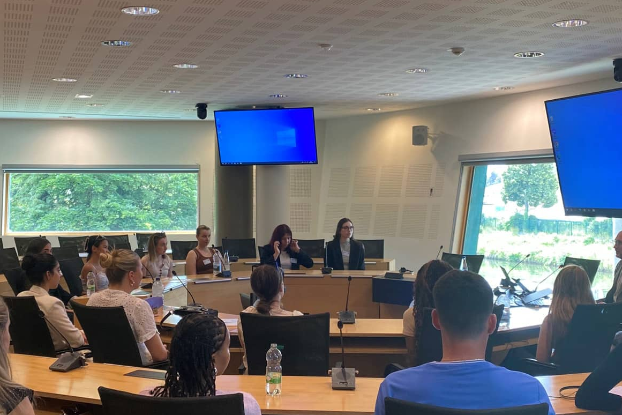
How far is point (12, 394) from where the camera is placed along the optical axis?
2615mm

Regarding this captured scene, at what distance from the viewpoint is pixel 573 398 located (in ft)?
11.7

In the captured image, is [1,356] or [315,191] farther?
[315,191]

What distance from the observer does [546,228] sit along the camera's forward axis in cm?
1039

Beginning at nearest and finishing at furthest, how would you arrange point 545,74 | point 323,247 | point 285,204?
1. point 545,74
2. point 323,247
3. point 285,204

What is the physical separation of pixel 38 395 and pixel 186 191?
441 inches

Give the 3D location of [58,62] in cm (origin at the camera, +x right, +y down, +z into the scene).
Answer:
(-260, -149, 735)

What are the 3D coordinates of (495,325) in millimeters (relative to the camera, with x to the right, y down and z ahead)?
(621, 397, 2557)

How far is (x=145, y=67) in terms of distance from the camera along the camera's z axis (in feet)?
25.4

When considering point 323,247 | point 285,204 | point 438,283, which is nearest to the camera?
point 438,283

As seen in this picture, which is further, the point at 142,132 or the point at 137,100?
the point at 142,132

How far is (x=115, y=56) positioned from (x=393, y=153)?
6.26 m

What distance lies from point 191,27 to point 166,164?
8664mm

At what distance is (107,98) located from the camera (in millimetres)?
10246

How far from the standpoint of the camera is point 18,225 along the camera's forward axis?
45.7 ft

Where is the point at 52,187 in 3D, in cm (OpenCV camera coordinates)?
(-504, -38, 1411)

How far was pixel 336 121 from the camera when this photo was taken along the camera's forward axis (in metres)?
13.7

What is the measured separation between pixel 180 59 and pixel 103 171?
7.50 meters

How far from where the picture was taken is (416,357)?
4.55 meters

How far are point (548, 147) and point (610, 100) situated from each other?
2167 mm

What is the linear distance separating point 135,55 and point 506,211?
622 cm

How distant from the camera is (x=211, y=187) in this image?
14376 millimetres

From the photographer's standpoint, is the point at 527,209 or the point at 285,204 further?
the point at 285,204
